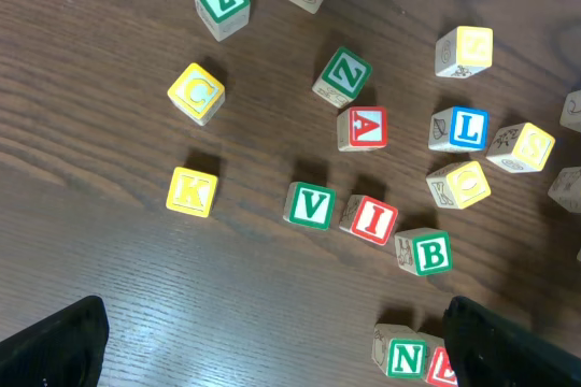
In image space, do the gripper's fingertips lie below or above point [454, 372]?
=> above
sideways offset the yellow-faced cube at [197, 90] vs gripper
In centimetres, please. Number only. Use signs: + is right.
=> -5.2
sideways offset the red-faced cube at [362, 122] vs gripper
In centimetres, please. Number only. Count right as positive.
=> 6.6
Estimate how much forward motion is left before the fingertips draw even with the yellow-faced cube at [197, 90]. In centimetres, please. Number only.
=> 17.9
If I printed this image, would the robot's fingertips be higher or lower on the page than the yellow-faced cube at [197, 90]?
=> lower
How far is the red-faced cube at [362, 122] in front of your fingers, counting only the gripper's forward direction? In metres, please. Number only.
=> 0.183
